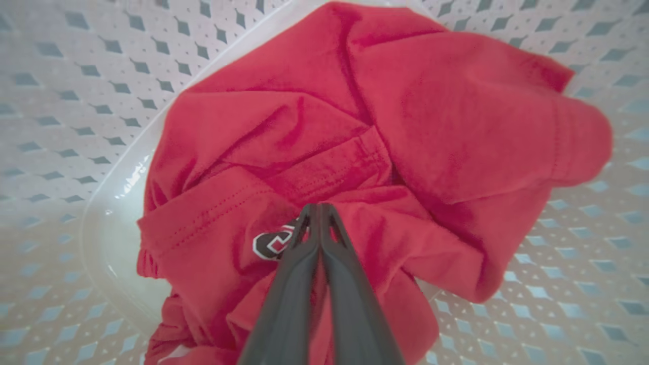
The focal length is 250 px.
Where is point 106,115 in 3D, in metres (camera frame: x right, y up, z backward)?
(-0.099, 0.028, -0.110)

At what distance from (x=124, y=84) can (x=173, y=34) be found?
0.100 feet

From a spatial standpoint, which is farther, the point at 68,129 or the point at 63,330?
the point at 63,330

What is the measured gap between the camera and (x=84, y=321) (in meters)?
0.131

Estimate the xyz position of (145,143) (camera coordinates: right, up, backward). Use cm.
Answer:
(-10.1, 1.9, -13.9)

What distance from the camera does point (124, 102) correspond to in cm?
11.2

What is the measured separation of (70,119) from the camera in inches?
3.82

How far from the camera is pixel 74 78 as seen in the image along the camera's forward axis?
0.286 ft

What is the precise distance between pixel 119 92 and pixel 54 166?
4.5 cm

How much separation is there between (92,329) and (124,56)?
0.483 feet

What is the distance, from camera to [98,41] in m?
0.083

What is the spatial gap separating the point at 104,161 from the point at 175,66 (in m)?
0.066

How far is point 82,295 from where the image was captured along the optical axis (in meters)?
0.134

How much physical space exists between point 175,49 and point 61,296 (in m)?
0.146

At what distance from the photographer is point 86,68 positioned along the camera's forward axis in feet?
0.288

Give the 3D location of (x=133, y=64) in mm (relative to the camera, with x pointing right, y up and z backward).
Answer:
(-79, 47, -100)

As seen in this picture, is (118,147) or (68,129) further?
(118,147)

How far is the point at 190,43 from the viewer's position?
113 millimetres

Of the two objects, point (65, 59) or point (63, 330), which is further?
point (63, 330)

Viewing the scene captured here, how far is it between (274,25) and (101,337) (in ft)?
0.646

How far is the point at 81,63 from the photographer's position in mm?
85
